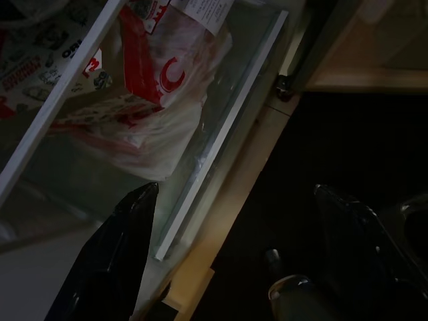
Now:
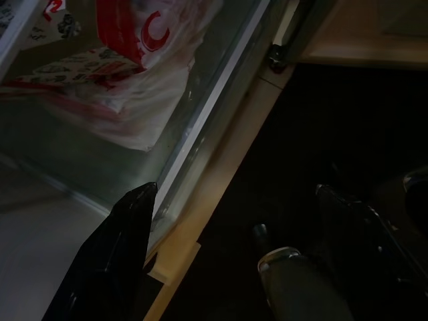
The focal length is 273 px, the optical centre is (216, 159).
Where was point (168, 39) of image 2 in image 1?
[184, 80]
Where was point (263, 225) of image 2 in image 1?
[274, 250]
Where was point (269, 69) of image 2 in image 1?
[277, 98]
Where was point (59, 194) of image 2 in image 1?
[82, 223]
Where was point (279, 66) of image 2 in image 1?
[286, 95]
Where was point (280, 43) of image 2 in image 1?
[286, 74]
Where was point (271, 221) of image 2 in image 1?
[282, 247]
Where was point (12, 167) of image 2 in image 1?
[40, 198]
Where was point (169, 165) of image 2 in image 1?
[185, 194]
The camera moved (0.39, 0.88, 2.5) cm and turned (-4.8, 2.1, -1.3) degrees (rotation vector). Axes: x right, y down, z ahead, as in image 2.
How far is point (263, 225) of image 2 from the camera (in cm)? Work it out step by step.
Same point in image 1: (274, 250)
Lens distortion: small
Without the rotation = (274, 250) rotated by (4.8, -2.1, 1.3) degrees = (261, 226)
Parallax in x = 261 - 263 = -2 px, too small to triangulate
Estimated depth ≈ 68.1 cm
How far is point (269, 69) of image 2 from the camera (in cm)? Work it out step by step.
Same point in image 1: (277, 98)
Lens distortion: small
Without the rotation = (277, 98) rotated by (4.8, -2.1, 1.3) degrees = (269, 75)
Parallax in y = 75 - 69 = 6 px, too small to triangulate
Estimated depth ≈ 71.1 cm
